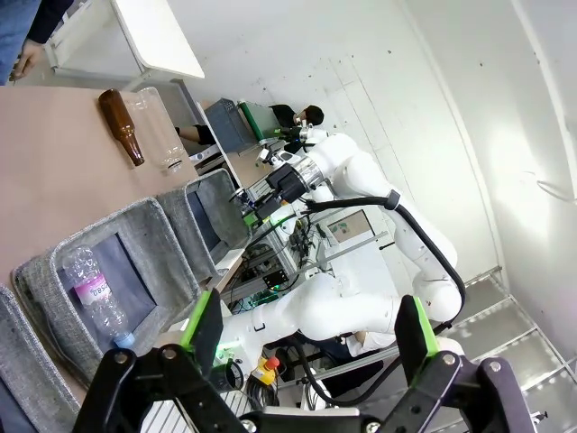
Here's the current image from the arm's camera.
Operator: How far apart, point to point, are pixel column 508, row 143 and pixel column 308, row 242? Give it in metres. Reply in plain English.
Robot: That's roughly 2.01m.
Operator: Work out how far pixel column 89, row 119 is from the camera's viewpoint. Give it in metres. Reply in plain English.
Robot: It's roughly 0.61m from the lens.
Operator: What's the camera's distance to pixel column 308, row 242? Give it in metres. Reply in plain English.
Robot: The depth is 2.37m.
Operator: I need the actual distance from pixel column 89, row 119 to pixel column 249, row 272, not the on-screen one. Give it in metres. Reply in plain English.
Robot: Roughly 1.62m.
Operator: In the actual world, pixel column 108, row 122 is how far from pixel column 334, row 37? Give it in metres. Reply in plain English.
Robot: Best guess: 3.22m.
